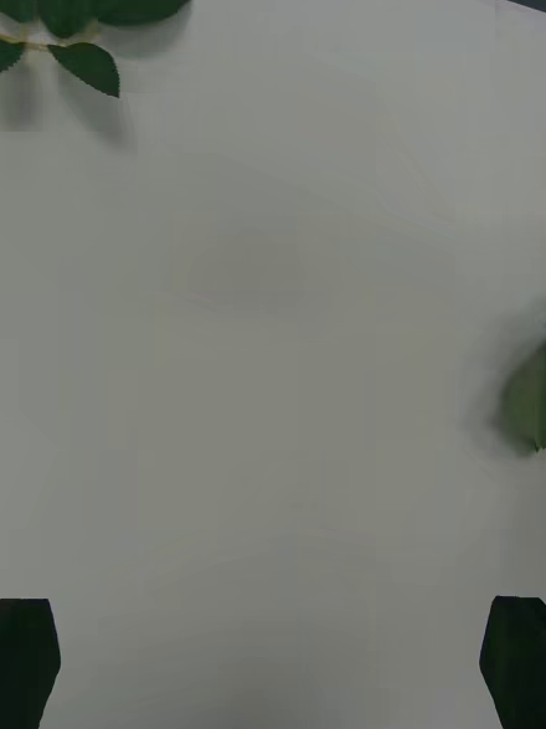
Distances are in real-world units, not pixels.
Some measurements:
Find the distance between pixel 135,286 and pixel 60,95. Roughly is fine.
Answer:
12 cm
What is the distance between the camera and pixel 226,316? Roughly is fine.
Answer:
32 cm
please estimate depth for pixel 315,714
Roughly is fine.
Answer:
32 cm
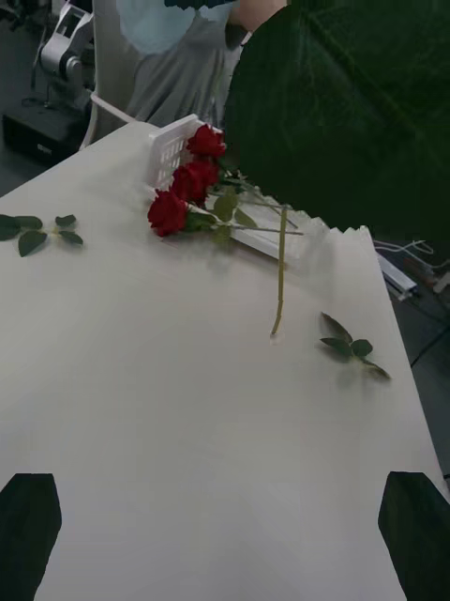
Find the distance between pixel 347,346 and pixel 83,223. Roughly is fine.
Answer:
47 cm
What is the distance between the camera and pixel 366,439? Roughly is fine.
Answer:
47 cm
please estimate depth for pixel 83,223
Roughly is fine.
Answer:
60 cm
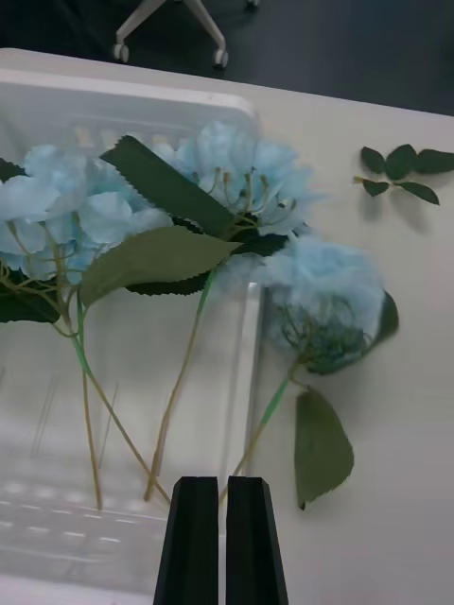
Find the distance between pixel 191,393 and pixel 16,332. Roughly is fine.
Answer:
18 cm
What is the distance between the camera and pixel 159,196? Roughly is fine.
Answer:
26 cm
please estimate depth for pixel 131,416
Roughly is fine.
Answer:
33 cm
